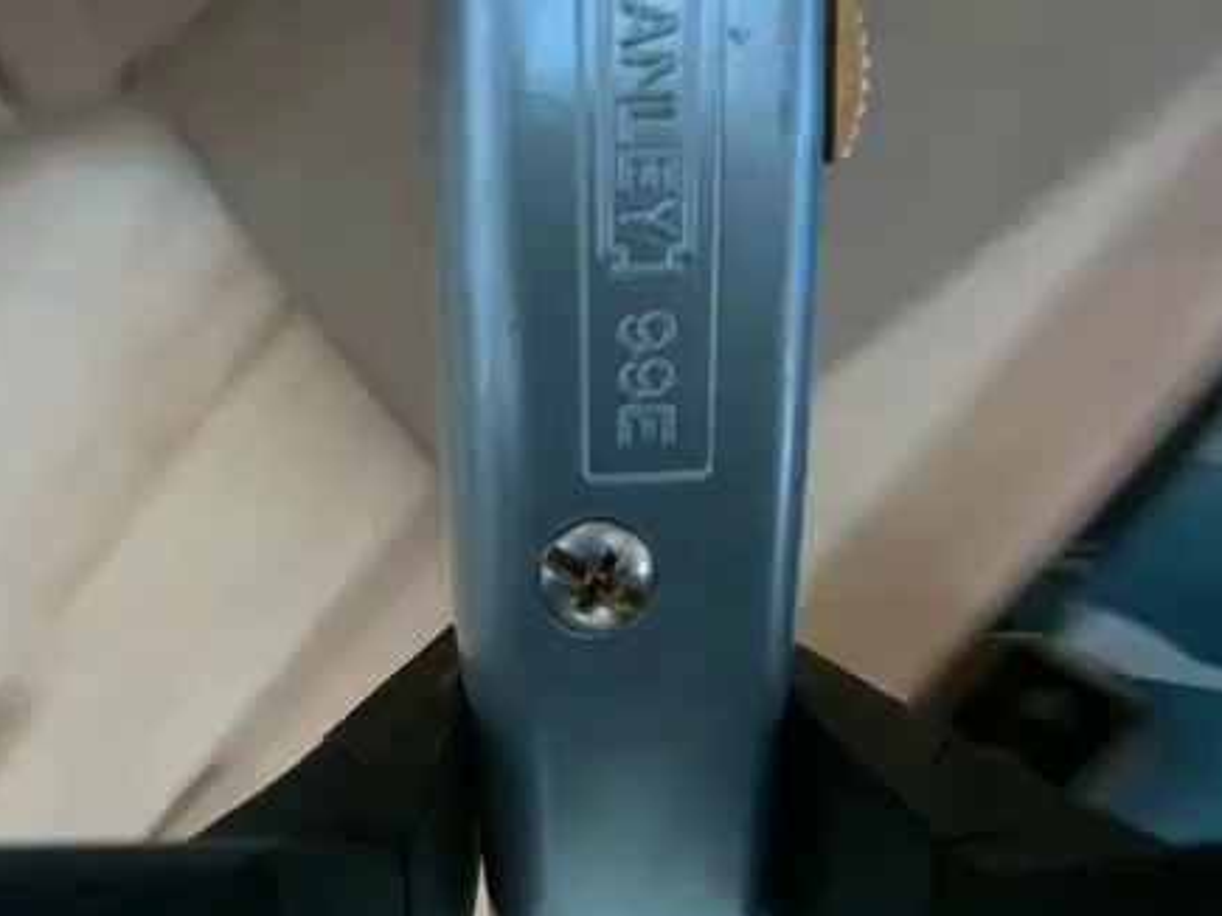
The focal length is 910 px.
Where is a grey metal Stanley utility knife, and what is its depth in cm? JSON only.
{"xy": [641, 130], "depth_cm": 6.8}
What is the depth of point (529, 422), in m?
0.07
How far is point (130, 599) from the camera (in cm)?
18.8
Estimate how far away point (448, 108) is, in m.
0.07
